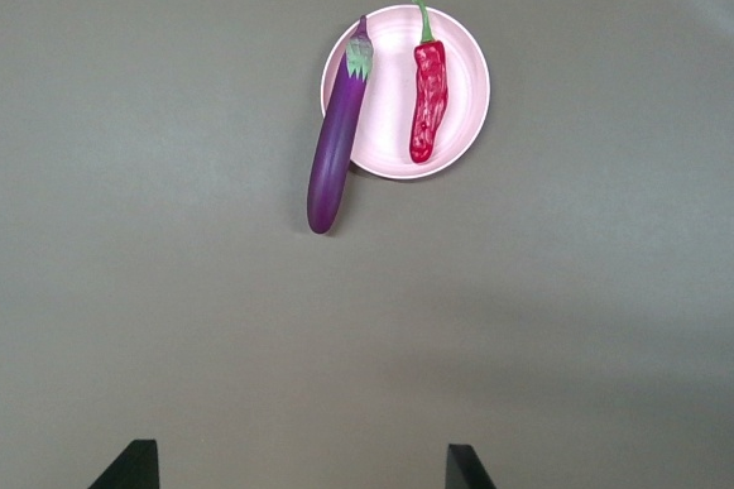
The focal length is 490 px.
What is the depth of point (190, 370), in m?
0.66
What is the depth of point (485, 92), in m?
0.57
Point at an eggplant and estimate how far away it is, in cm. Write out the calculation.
Position in the image: (337, 148)
Edges: (314, 230), (366, 24)
Apparent span = sqrt((366 - 314)^2 + (230 - 24)^2) = 212 px
True span: about 24.2 cm
Distance from the camera = focal length * true span / apparent span = 490 * 24.2 / 212 = 55.9 cm
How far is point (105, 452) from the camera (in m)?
0.68
